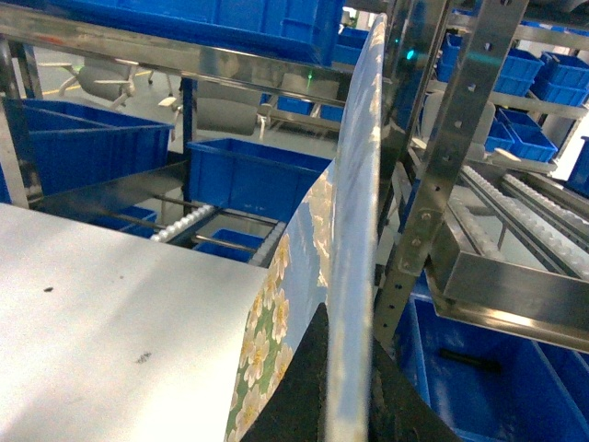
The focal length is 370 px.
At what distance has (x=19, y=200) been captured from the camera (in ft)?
2.35

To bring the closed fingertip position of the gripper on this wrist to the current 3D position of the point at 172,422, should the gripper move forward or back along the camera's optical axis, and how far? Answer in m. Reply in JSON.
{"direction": "forward", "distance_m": 0.306}

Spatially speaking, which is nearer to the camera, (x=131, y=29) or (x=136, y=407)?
(x=136, y=407)

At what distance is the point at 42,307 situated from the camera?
1.703ft

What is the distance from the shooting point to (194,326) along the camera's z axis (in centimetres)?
52.7

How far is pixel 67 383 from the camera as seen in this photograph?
428mm

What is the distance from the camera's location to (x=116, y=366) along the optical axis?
17.94 inches

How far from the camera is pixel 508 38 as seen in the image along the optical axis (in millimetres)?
459

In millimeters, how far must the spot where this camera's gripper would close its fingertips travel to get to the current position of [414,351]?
901

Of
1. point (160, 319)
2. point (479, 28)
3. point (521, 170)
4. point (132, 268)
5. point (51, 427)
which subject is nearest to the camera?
point (51, 427)

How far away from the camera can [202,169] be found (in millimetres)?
1058

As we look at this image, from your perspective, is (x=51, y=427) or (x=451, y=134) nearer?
(x=51, y=427)

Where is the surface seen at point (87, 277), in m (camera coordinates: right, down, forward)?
(-0.337, 0.074, 0.580)

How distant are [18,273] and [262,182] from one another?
60.5 cm

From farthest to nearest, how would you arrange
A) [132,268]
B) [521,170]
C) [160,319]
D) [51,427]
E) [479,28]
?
[521,170] → [132,268] → [160,319] → [479,28] → [51,427]

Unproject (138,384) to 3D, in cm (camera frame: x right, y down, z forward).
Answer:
(-19.5, 18.3, 43.9)

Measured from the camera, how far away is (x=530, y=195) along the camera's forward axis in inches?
41.04

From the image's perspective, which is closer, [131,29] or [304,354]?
[304,354]

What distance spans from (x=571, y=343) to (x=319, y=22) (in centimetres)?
55.6

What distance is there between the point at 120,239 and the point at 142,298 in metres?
0.17

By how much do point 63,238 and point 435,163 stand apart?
640 millimetres

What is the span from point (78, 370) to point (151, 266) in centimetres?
20.9

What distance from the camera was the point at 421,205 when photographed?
598 millimetres

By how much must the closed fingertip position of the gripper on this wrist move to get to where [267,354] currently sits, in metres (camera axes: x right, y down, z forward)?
(-0.024, 0.031, 0.060)

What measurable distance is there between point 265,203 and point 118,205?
0.41 metres

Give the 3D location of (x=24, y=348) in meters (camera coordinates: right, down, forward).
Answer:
(-0.347, 0.147, 0.460)

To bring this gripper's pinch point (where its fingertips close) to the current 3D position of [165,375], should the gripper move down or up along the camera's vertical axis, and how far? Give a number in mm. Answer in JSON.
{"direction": "down", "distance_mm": 155}
